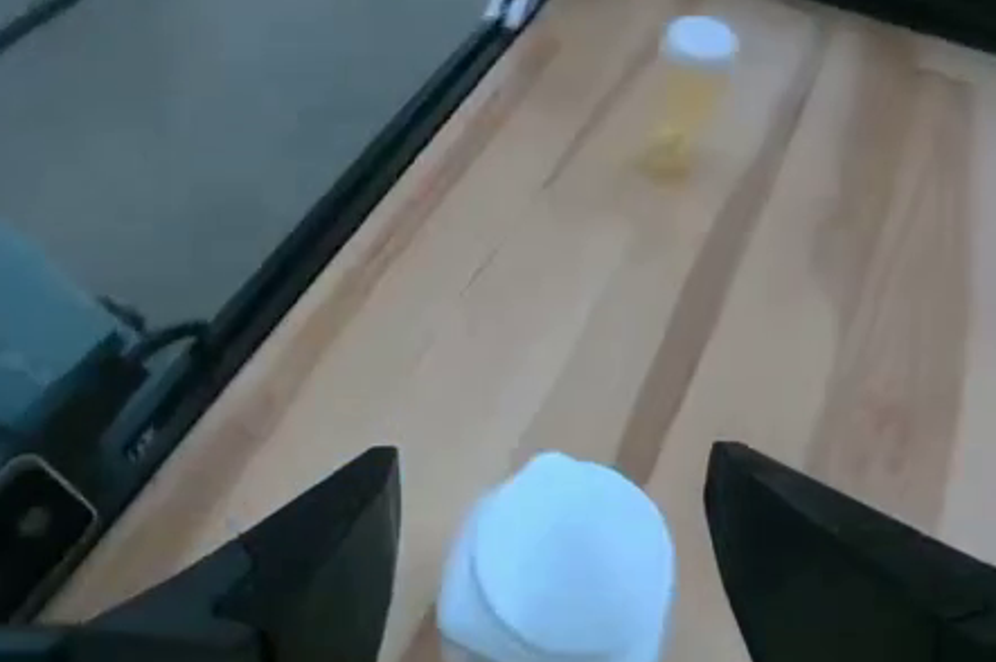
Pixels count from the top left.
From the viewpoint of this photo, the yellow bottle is 27.1 centimeters away.
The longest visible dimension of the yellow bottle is 6.7 centimeters.
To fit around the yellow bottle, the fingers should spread 2.5 centimeters.
